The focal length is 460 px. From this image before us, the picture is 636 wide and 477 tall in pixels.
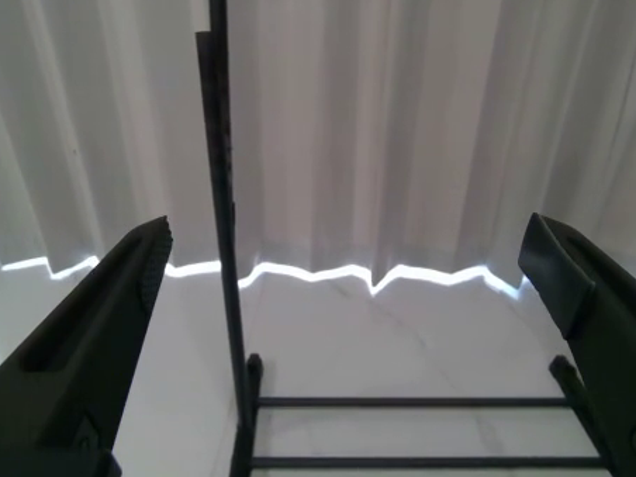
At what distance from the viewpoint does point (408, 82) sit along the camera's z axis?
1.11m

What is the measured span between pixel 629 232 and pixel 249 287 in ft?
3.59

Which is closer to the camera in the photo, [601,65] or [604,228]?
[601,65]

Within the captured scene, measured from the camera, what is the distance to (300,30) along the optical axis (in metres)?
1.05

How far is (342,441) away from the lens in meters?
0.92

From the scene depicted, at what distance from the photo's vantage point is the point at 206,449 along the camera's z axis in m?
0.89

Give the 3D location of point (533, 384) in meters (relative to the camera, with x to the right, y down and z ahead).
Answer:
(0.495, 0.336, 1.047)

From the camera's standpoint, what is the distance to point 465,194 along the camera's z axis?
1236 millimetres

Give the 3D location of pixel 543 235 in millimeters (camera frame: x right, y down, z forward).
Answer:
(104, -1, 211)

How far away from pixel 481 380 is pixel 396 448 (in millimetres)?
285

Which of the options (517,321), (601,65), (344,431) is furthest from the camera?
(517,321)

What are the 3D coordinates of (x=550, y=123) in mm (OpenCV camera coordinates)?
(571, -283, 1128)

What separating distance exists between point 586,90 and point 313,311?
0.86 m

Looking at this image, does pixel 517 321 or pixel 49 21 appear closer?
pixel 49 21

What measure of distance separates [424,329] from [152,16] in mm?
997

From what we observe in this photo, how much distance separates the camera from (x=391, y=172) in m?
1.22

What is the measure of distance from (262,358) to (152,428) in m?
0.29

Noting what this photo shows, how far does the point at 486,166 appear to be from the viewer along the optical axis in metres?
1.20

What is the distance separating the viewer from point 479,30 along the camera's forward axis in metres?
1.04

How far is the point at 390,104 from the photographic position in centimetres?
112.4

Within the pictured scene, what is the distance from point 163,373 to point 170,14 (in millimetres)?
815

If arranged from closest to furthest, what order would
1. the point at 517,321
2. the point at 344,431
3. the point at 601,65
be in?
1. the point at 344,431
2. the point at 601,65
3. the point at 517,321

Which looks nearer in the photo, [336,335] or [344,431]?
[344,431]
